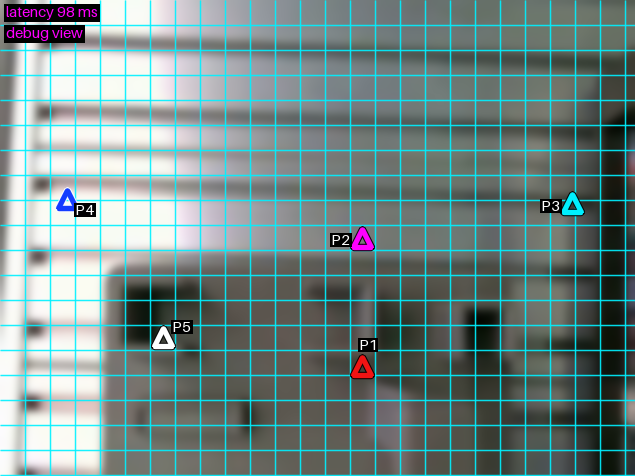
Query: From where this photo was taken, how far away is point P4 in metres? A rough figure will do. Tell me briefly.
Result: 0.39 meters or so.
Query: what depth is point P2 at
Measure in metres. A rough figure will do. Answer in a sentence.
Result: The camera is 0.39 meters from point P2.
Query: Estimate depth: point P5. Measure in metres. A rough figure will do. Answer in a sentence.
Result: I'd estimate 0.38 meters.
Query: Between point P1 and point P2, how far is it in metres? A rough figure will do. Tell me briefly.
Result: Looks like 0.07 meters.
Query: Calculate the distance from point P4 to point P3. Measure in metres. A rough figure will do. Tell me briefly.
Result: approx 0.28 meters
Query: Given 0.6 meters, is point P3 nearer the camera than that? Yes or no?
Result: Yes.
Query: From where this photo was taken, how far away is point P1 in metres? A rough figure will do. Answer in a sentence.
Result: I'd say 0.38 meters.
